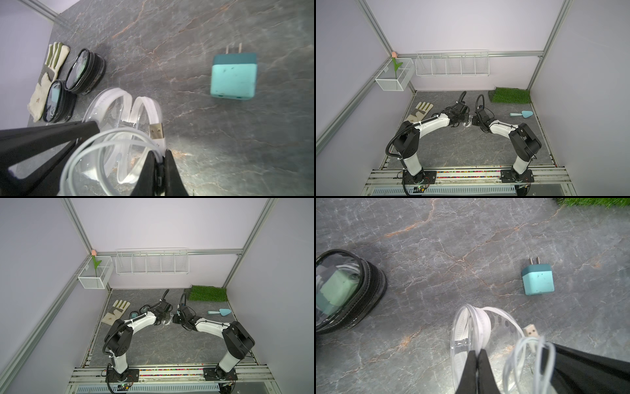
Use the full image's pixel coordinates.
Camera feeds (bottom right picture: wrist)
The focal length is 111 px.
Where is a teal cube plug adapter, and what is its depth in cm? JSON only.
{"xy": [537, 279], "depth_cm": 17.8}
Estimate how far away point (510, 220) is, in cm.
22.0
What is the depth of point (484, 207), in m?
0.218
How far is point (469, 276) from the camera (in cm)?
19.3
